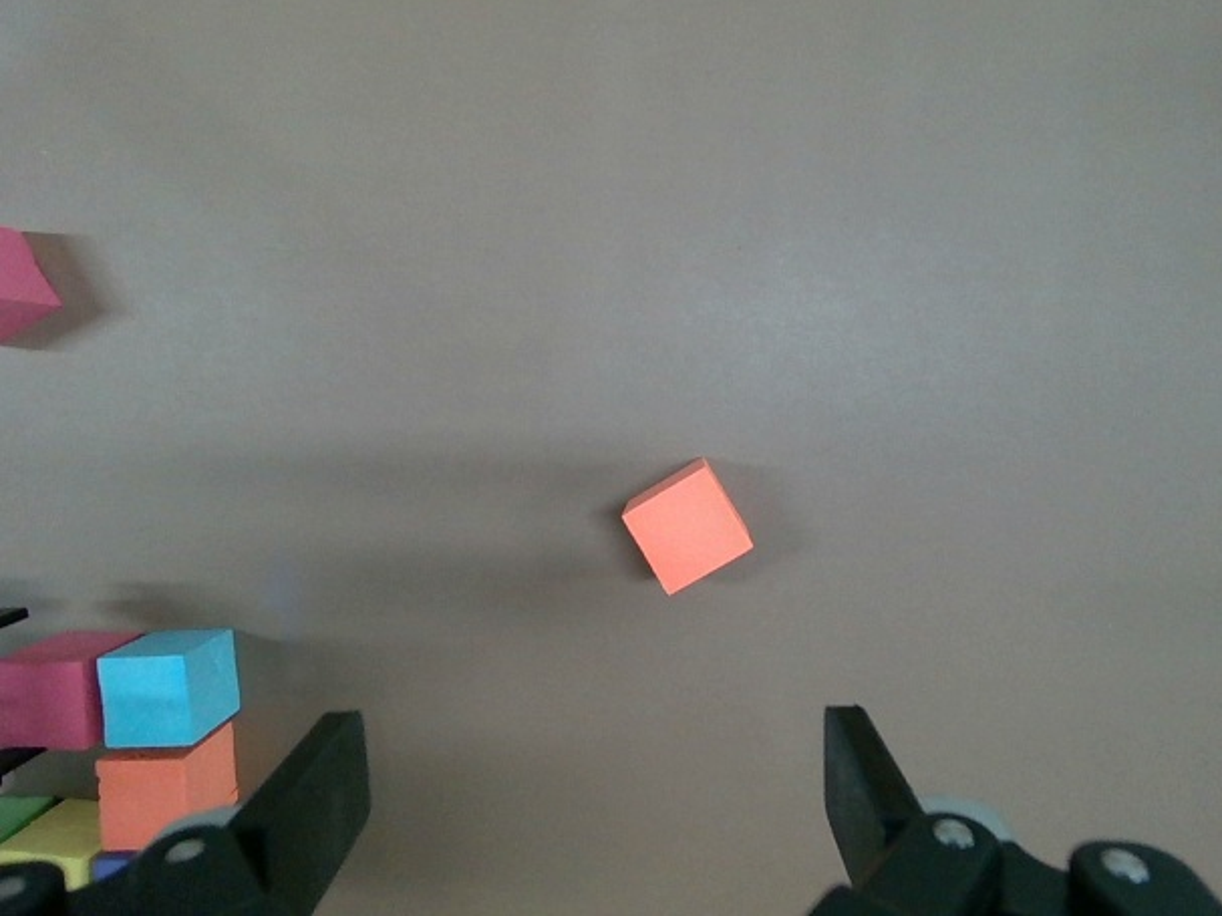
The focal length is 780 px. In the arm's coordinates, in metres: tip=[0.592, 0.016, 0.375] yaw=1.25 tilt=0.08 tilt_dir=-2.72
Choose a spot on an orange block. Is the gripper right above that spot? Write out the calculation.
Orange block: at (687, 528)
Where the gripper would land: (656, 504)
Offset right in the image ~ 0.019 m
Offset up in the image ~ -0.015 m
Image right, in the arm's axes = (cos(yaw), sin(yaw)) = (cos(1.25), sin(1.25)) = (0.315, 0.949)
Image up, in the arm's axes = (-sin(yaw), cos(yaw)) = (-0.949, 0.315)
Move = offset right * image right + offset up * image up = 0.019 * (0.315, 0.949) + (-0.015) * (-0.949, 0.315) = (0.020, 0.013) m
New position = tip + move = (0.592, 0.016) + (0.020, 0.013) = (0.612, 0.029) m
Length of the move = sqrt(0.020**2 + 0.013**2) = 0.024 m
Lined up (within 0.02 m)? 0.024 >= 0.02, so no
